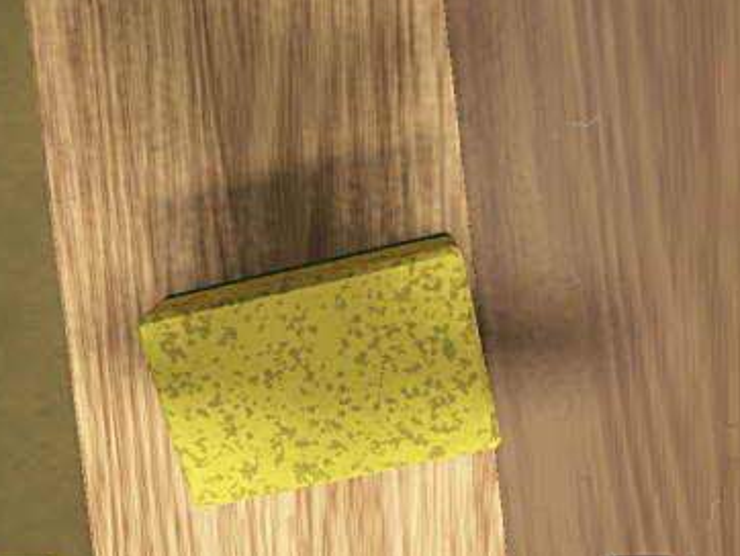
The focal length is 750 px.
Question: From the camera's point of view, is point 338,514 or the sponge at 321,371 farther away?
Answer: Point 338,514

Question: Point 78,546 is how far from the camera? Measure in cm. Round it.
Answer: About 128 cm

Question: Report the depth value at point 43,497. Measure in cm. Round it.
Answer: About 127 cm

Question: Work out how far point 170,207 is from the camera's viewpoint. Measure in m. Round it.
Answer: About 0.24 m

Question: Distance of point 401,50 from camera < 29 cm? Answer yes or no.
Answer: Yes

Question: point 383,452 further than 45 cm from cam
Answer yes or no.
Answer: No

